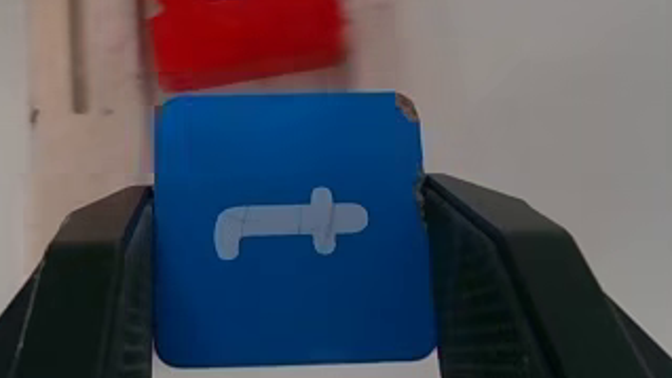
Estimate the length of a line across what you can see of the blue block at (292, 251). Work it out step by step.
Actual size ≈ 3.1 cm
Edge pixels: (290, 96), (295, 362)
Apparent size = √((295 - 290)² + (362 - 96)²) = 266 px
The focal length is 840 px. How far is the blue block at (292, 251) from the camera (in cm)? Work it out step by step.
Distance from the camera = focal length · actual size / apparent size = 840 · 3.1 / 266 = 9.8 cm
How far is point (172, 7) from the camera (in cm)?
12.8
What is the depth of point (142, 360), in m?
0.081
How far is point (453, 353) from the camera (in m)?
0.087
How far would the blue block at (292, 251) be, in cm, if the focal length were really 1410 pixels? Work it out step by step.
Distance from the camera = focal length · actual size / apparent size = 1410 · 3.1 / 266 = 16.4 cm
